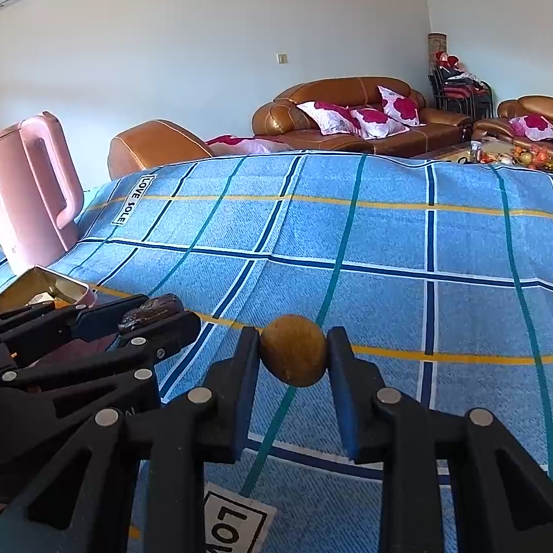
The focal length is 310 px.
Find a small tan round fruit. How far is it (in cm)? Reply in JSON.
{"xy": [293, 357], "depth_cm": 10.5}
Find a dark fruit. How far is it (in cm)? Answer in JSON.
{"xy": [150, 310], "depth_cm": 15.9}
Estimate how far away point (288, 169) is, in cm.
35.4
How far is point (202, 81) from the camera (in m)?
2.083
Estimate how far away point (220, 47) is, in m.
2.033
